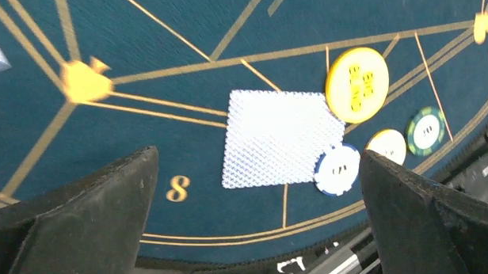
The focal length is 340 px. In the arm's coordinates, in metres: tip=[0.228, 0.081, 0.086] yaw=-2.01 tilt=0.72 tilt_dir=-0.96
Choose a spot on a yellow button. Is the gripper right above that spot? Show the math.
Yellow button: pixel (358, 79)
Spot straight below the gripper: (216, 119)
Gap right in the picture ≈ 0.100 m
Gap up in the picture ≈ 0.018 m
Picture right, in the arm's axes = (cos(yaw), sin(yaw)) = (cos(-2.01), sin(-2.01)) = (-0.425, -0.905)
Picture up, in the arm's axes = (-sin(yaw), cos(yaw)) = (0.905, -0.425)
Move = gap right × picture right + gap up × picture up = 0.100 × (-0.425, -0.905) + 0.018 × (0.905, -0.425) = (-0.026, -0.098) m
New position = tip + move = (0.228, 0.081) + (-0.026, -0.098) = (0.202, -0.017) m
Distance to move = √((-0.026)² + (-0.098)²) = 0.101 m
Lined up (within 0.02 m)? 0.101 ≥ 0.02, so no
